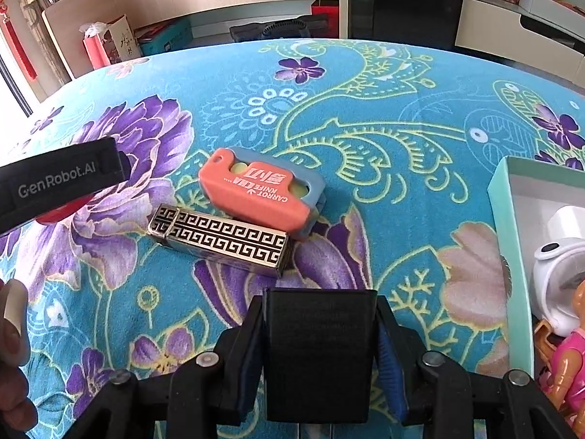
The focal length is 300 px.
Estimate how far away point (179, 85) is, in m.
0.245
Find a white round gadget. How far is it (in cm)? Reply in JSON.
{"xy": [564, 278], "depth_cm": 11.6}
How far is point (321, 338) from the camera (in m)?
0.101
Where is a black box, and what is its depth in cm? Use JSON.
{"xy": [320, 360], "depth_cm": 9.9}
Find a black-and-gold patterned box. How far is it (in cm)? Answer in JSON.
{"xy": [221, 239], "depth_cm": 14.2}
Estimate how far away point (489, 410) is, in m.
0.063
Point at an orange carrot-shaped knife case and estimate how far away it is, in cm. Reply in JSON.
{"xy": [265, 193], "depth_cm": 14.8}
